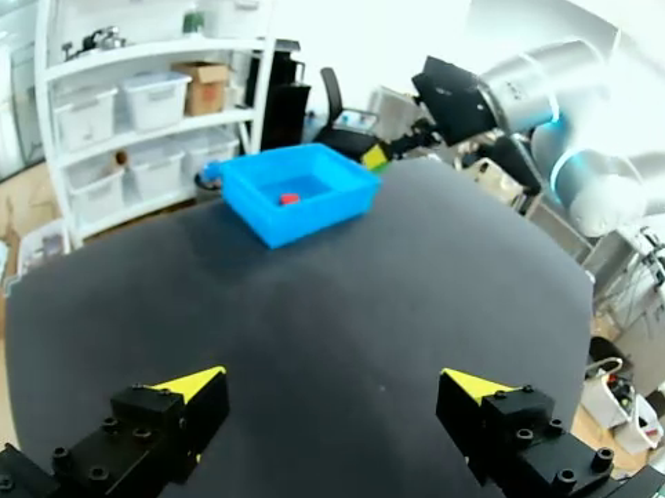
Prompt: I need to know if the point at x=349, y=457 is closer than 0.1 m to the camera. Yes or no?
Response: No

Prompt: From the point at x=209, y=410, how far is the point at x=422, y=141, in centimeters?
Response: That's roughly 35 cm.

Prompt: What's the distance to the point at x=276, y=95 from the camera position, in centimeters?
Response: Estimated at 161 cm.

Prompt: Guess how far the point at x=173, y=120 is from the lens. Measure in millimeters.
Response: 1114 mm from the camera.

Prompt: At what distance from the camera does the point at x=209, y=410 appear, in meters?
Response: It's about 0.08 m away.

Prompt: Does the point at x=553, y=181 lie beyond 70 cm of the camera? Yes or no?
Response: No

